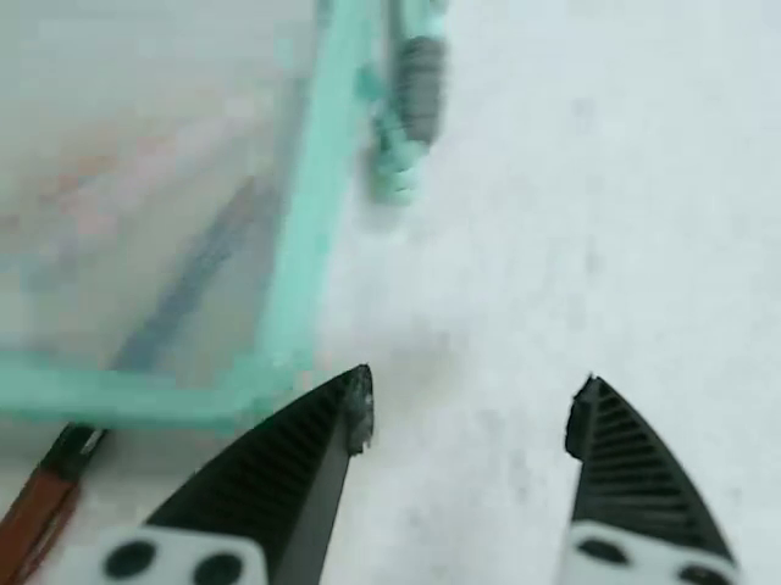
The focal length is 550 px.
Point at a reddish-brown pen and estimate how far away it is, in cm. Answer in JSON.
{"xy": [37, 518], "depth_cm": 16.1}
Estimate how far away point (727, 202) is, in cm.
18.4
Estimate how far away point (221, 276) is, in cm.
18.4
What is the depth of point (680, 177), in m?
0.186
